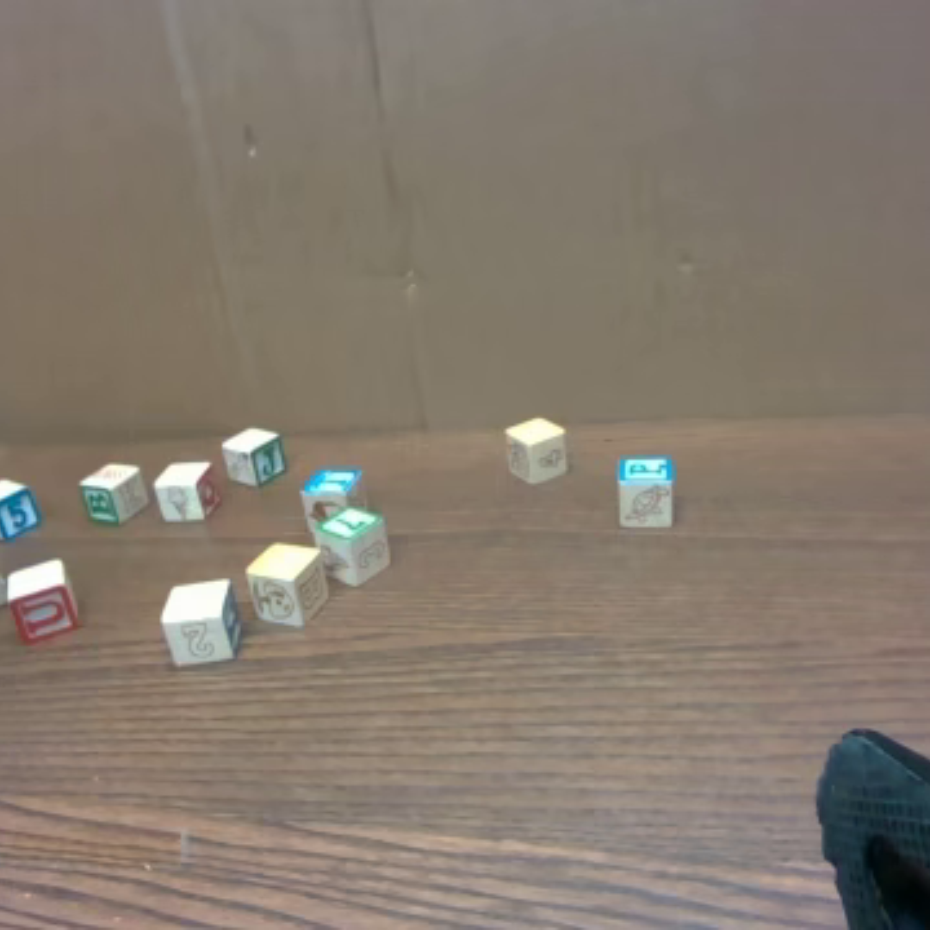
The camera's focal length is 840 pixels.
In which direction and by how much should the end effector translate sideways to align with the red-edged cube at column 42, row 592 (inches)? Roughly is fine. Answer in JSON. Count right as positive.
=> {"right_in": -8}
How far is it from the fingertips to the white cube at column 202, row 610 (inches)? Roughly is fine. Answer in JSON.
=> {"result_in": 13}
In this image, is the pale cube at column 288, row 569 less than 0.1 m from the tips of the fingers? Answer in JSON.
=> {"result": false}
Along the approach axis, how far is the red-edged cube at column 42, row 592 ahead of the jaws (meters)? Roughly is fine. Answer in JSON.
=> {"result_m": 0.31}
